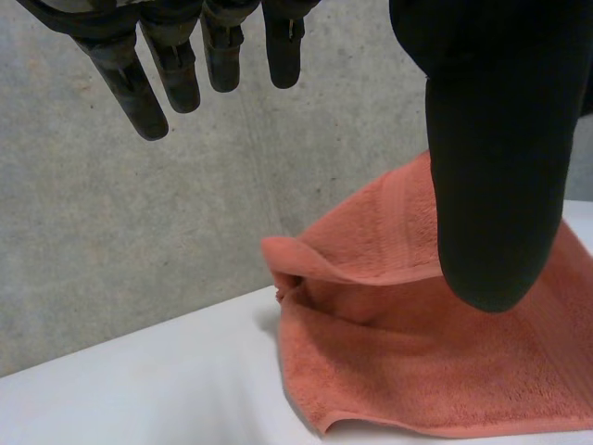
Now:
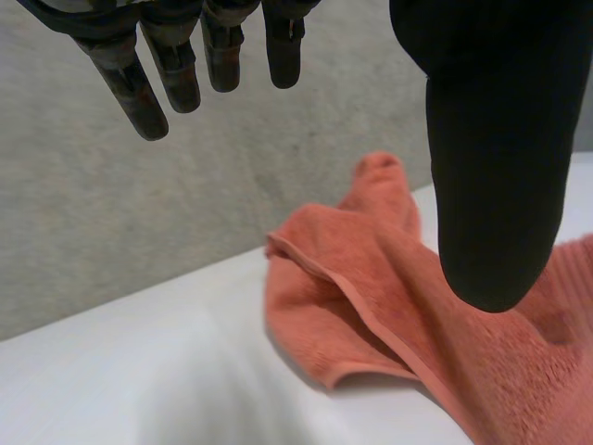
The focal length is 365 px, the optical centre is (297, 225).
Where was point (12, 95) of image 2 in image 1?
[75, 148]
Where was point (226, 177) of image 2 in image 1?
[253, 218]
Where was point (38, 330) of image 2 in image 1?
[83, 351]
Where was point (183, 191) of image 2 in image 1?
[215, 230]
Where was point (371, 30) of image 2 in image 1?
[393, 83]
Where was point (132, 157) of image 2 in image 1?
[172, 200]
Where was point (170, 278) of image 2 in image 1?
[199, 308]
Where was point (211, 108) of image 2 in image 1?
[243, 157]
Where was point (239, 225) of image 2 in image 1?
[263, 262]
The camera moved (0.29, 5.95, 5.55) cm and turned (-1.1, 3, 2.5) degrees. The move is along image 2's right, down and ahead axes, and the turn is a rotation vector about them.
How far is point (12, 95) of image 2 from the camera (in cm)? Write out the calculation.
In image 1: (75, 148)
Lens distortion: small
Corrected for the turn = (75, 148) rotated by (1.1, -3, -2.5) degrees = (43, 148)
Shift in y = 148 - 95 = 53 px
Pixels from centre = 148 - 225 = -77 px
Depth = (focal length × move down - pixels from centre × move ahead) / shift = (365 × 5.95 - (-77) × 5.55) / 53 = (2171.75 - (-427.35)) / 53 = 2599.1 / 53 = 49.0 cm
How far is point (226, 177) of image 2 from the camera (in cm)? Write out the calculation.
In image 1: (253, 218)
Lens distortion: small
Corrected for the turn = (253, 218) rotated by (1.1, -3, -2.5) degrees = (233, 213)
Shift in y = 213 - 177 = 36 px
Pixels from centre = 213 - 225 = -12 px
Depth = (focal length × move down - pixels from centre × move ahead) / shift = (365 × 5.95 - (-12) × 5.55) / 36 = (2171.75 - (-66.6)) / 36 = 2238.35 / 36 = 62.2 cm
